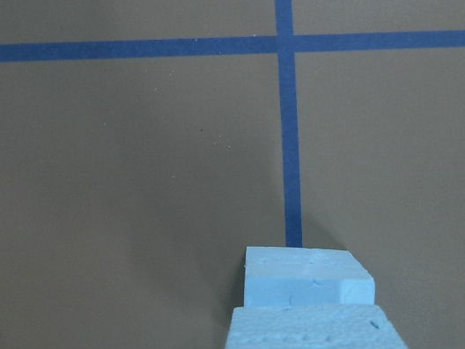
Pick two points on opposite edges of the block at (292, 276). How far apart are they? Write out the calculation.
Physical size ≈ 5.6 cm
Endpoints: (245, 276), (371, 276)
Size in pixels = 371 - 245 = 126 px
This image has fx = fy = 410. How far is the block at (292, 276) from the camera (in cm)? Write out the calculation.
Depth = focal length * physical size / size in pixels = 410 * 5.6 / 126 = 18.2 cm
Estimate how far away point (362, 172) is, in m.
0.246
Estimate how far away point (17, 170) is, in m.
0.233
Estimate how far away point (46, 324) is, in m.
0.239
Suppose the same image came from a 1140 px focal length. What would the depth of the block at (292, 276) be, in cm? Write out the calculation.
Depth = focal length * physical size / size in pixels = 1140 * 5.6 / 126 = 50.7 cm
